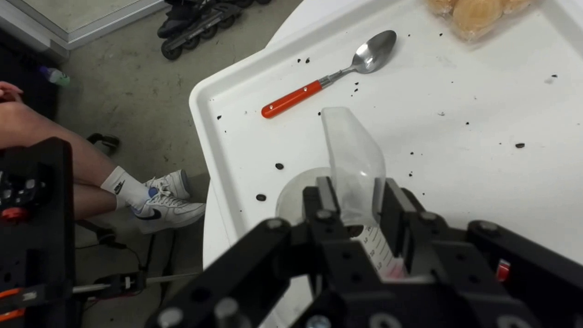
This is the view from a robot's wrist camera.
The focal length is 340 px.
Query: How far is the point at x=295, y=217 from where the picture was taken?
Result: 17.6 cm
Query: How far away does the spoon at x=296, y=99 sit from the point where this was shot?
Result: 44.1 cm
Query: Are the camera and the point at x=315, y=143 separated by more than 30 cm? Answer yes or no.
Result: yes
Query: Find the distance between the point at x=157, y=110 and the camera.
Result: 155.0 cm
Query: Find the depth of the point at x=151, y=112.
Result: 155.7 cm
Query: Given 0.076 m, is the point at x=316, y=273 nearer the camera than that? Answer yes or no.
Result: no
